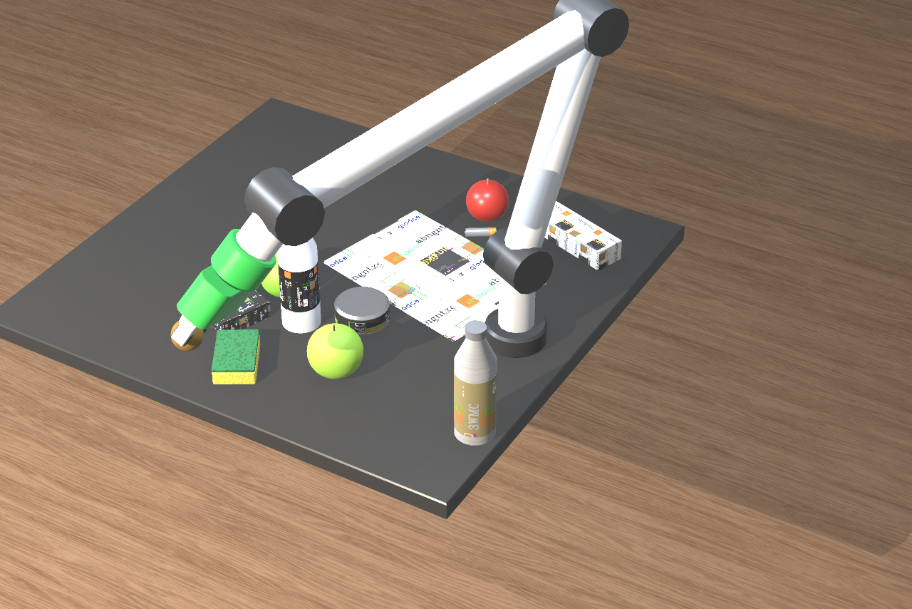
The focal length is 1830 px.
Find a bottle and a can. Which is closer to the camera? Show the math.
Bottle: at (475, 387), depth ≈ 252.2 cm
Can: at (363, 309), depth ≈ 278.3 cm
Compare the depths: 252.2 < 278.3
Closer: bottle
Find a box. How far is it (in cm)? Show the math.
Pixel: (583, 238)
Endpoints: (573, 254), (592, 222)
Apparent span = √((592 - 573)² + (254 - 222)²) = 37 px
Real span ≈ 6.1 cm
Distance = focal length · real span / apparent span = 1830 · 6.1 / 37 = 301.7 cm
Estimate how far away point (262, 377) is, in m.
2.71
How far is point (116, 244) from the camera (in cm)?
298.2
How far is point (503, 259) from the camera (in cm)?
266.1
